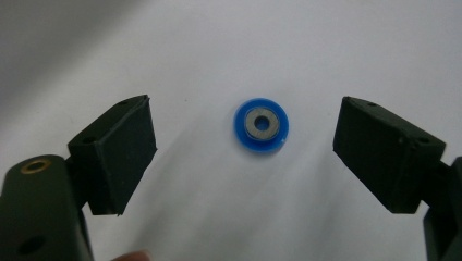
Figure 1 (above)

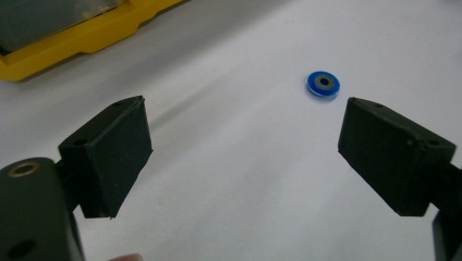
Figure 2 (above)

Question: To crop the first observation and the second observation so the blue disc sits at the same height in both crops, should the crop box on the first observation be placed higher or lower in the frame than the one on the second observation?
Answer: Lower

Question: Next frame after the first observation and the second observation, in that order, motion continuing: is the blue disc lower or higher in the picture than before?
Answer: Higher

